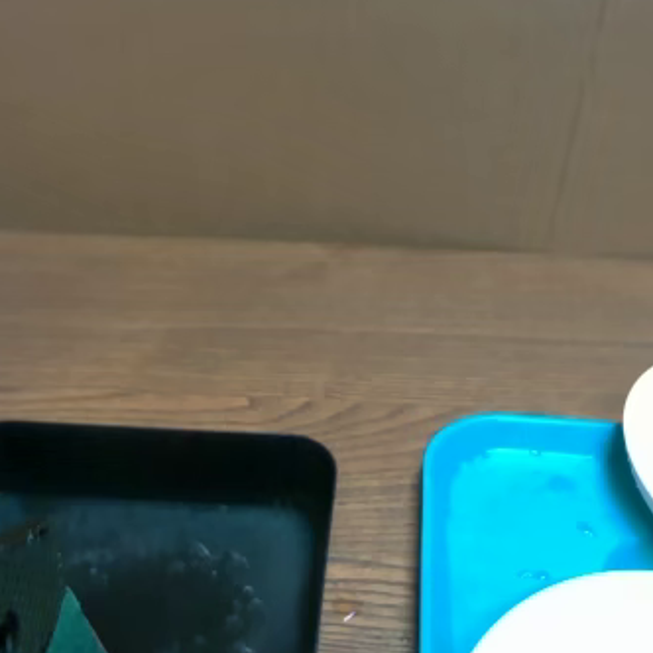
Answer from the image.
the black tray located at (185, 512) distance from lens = 31.7 cm
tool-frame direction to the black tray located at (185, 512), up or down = down
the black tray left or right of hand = left
